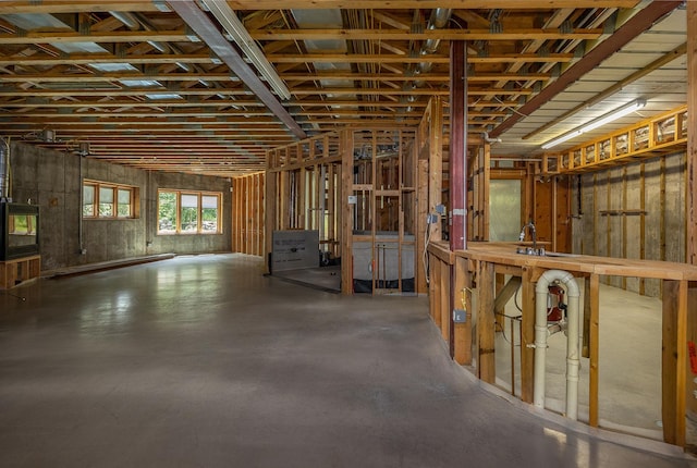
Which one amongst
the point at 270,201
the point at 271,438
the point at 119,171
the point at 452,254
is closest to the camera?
the point at 271,438

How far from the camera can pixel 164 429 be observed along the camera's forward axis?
226cm

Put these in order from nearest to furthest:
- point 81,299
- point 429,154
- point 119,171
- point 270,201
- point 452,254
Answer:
1. point 452,254
2. point 429,154
3. point 81,299
4. point 270,201
5. point 119,171

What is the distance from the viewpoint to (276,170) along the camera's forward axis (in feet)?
28.6

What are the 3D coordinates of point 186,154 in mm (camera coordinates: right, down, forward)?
(-4186, -2072, 10102)

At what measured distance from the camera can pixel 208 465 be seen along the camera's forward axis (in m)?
1.93

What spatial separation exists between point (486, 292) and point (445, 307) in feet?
3.11

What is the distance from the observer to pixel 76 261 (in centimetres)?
995

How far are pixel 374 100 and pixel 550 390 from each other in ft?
14.3

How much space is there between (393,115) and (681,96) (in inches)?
145

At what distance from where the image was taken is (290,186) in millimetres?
9352

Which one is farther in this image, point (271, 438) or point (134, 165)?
point (134, 165)

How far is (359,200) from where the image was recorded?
916 cm

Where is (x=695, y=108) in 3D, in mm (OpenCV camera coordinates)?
(2029, -736, 2283)

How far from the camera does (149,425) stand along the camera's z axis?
2307mm

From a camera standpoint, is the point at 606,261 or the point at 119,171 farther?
the point at 119,171

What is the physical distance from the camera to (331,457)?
1997 millimetres

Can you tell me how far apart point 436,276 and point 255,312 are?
8.04ft

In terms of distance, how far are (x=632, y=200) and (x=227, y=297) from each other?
7.17 metres

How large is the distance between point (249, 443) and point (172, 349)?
75.2 inches

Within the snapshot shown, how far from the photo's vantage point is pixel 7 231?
21.9ft

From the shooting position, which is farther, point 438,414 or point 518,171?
point 518,171

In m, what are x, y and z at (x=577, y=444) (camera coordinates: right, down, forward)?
(1.25, 1.15, 2.12)
